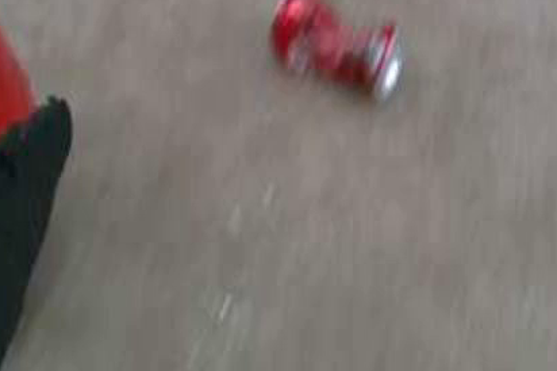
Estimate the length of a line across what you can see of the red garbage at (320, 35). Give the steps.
True size ≈ 12.1 cm
Edges: (273, 19), (402, 64)
Size in the image = √((402 - 273)² + (64 - 19)²) = 137 px
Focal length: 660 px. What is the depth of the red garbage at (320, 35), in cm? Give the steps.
Distance = focal length × true size / size in the image = 660 × 12.1 / 137 = 58.3 cm
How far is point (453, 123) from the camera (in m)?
0.59
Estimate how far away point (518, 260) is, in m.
0.52
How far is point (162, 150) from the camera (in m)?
0.59
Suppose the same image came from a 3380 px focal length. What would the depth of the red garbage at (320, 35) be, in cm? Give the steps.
Distance = focal length × true size / size in the image = 3380 × 12.1 / 137 = 298.5 cm
